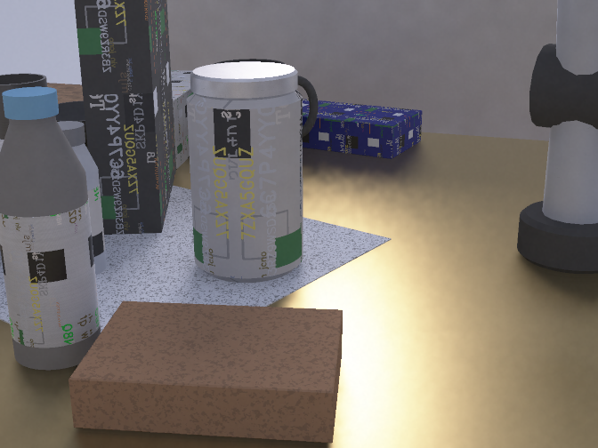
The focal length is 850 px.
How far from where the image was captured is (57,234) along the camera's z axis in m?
0.484

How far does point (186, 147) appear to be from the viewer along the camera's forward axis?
0.956m

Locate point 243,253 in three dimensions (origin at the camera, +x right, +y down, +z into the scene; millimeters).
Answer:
(-40, 22, 617)

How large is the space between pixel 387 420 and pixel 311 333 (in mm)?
65

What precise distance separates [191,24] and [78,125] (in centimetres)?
66.7

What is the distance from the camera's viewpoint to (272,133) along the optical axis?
593 mm

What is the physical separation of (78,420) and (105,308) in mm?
150

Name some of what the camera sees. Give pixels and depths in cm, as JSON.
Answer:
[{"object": "bottle", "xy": [44, 236], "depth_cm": 48.1}, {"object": "box", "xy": [362, 129], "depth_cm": 96.2}]

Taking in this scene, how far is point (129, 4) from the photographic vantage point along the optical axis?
2.187 feet

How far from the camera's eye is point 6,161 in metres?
0.475

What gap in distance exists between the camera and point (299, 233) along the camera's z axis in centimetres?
64.1

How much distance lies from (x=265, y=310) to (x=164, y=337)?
0.066 m

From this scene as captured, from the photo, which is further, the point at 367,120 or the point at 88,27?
the point at 367,120

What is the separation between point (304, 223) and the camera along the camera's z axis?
75.4 centimetres

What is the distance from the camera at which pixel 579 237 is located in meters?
0.634

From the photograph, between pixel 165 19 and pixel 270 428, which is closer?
pixel 270 428

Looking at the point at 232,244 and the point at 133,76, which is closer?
the point at 232,244

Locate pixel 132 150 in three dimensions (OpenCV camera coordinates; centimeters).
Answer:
(-13.9, -6.1, 70.6)
